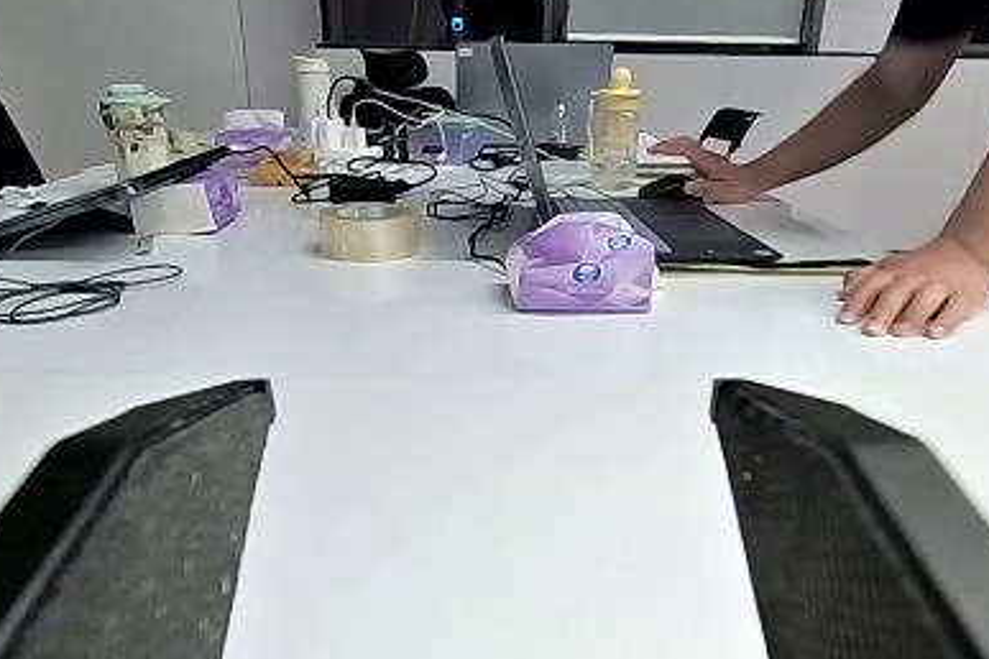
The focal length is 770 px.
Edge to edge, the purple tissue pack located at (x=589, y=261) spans 8.7 cm.
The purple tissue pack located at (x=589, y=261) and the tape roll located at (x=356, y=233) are 27.9 cm apart.
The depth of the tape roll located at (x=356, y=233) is 80.3 cm.
